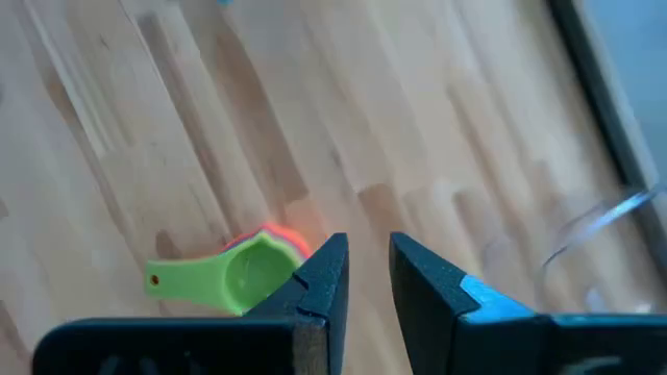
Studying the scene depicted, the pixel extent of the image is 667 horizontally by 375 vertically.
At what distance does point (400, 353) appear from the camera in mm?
356

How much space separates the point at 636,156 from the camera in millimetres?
360

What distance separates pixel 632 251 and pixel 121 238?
0.55m

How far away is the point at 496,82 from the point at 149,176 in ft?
1.23

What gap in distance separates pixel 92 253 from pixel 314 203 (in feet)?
0.73

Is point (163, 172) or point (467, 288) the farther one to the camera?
point (163, 172)

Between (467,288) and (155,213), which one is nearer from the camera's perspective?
(467,288)

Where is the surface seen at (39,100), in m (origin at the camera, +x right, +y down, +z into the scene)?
(-0.291, -0.084, 0.324)

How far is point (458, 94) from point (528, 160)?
0.352 ft

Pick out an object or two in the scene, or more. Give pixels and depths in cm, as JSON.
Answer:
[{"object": "basket", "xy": [611, 213], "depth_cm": 37.5}]

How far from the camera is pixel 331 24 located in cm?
35.0

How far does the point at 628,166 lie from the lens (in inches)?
14.32

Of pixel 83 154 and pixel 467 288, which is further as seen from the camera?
pixel 83 154

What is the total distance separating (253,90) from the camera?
343mm

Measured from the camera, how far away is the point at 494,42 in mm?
365

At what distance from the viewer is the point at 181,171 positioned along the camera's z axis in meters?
0.34

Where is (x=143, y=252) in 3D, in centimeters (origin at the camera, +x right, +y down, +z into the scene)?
(-19.5, 6.4, 33.3)

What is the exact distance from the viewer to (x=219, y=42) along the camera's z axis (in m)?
0.34
